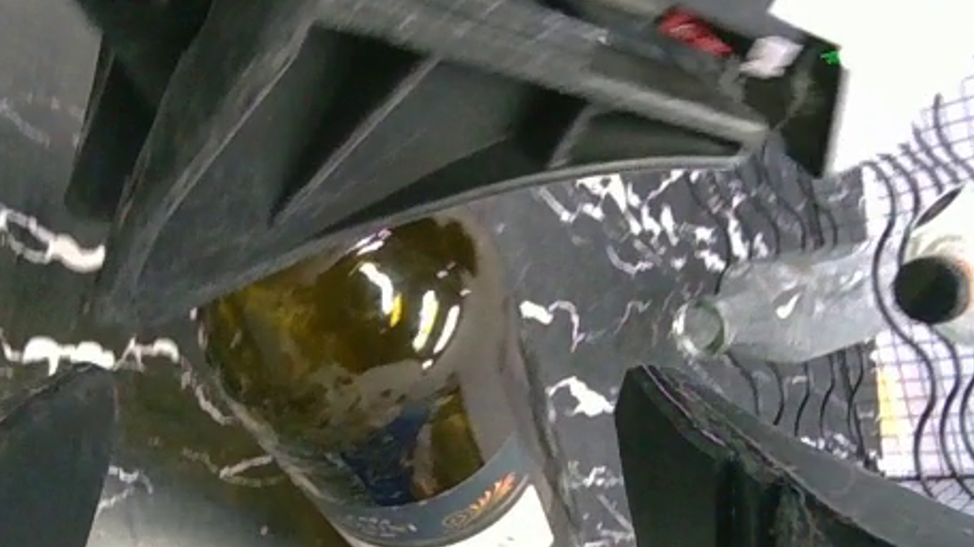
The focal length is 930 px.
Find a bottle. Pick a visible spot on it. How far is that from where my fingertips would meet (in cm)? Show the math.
Where the fingertips would meet: at (366, 384), depth ≈ 14.9 cm
Bottle: at (795, 306), depth ≈ 49.5 cm
Ahead = object depth - fingertip depth = 49.5 - 14.9 = 34.6 cm
Right of the fingertips ≈ 21.1 cm
Down from the fingertips ≈ -0.1 cm
Straight-line distance = √(ahead² + right² + down²) = √(34.6² + 21.1² + (-0.1)²) = 40.5 cm
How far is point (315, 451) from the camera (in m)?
0.215
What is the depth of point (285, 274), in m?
0.186
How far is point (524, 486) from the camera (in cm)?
25.3
